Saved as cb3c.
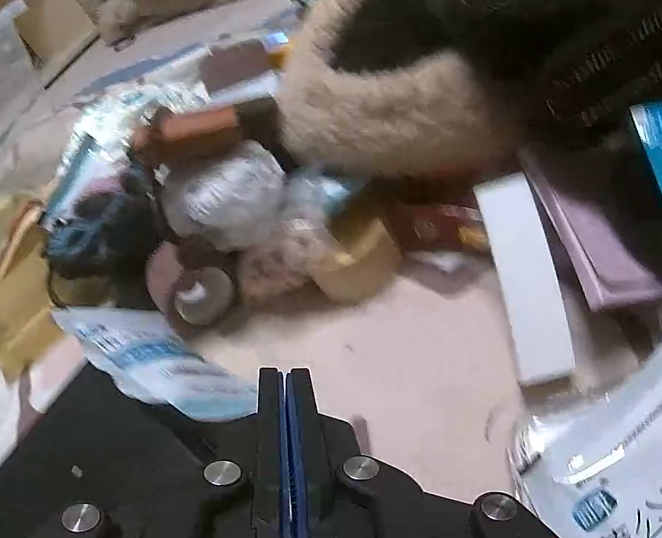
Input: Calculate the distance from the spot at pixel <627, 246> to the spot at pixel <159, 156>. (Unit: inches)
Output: 7 inches or so.
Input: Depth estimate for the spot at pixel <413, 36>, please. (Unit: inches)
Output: Depth: 6 inches.
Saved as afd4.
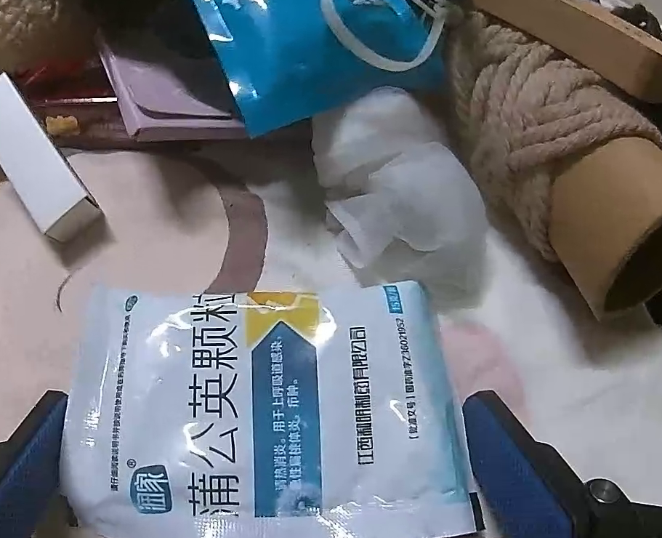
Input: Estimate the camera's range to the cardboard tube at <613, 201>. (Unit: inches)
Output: 3 inches, roughly.
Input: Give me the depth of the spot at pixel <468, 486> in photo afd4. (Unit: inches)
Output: I'd estimate 4 inches.
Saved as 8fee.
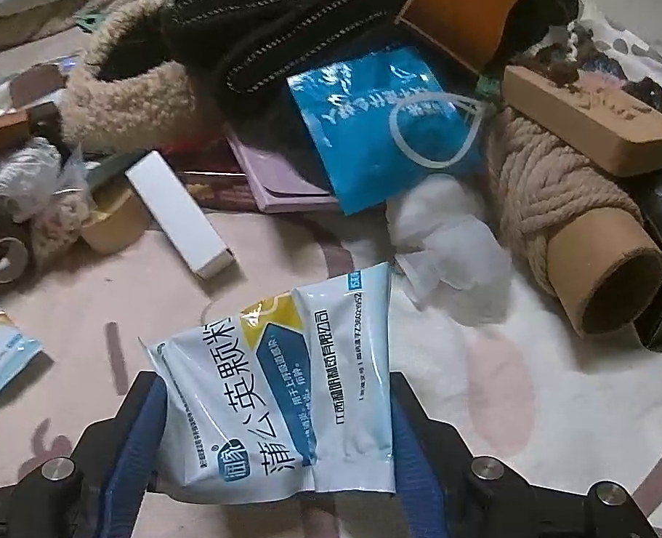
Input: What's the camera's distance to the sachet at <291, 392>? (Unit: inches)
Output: Close to 5 inches.
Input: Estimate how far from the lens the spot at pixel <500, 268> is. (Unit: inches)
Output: Maybe 6 inches.
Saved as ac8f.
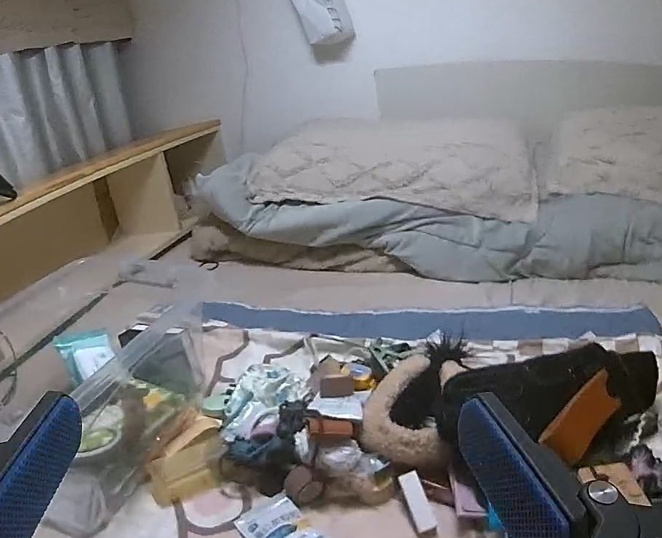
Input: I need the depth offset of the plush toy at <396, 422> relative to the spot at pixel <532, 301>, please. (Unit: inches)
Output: Around -12 inches, I think.
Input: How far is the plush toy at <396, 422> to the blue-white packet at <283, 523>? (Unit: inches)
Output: Somewhere around 6 inches.
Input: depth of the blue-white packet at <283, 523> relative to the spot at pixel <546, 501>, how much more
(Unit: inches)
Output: It's 13 inches deeper.
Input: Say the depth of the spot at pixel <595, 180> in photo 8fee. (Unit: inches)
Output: Around 5 inches.
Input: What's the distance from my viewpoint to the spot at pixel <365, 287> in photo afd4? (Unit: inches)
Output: Depth: 5 inches.
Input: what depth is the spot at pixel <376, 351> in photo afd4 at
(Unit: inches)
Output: Looks like 4 inches.
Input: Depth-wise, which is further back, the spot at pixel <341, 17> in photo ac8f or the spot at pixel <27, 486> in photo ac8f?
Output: The more distant is the spot at pixel <341, 17> in photo ac8f.
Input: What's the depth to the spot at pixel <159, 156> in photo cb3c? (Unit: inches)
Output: Looks like 6 inches.
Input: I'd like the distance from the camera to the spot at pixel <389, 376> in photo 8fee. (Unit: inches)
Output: Approximately 5 inches.
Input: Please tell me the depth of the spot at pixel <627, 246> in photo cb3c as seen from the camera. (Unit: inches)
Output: Close to 5 inches.
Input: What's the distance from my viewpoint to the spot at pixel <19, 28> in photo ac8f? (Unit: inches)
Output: 36 inches, roughly.
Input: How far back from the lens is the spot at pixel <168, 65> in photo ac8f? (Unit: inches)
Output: It's 55 inches away.
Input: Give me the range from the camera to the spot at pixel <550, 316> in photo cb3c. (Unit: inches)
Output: It's about 5 inches away.
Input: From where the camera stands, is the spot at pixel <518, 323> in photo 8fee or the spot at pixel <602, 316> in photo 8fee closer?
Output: Closer: the spot at pixel <602, 316> in photo 8fee
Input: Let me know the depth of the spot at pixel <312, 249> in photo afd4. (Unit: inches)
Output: 5 inches or so.
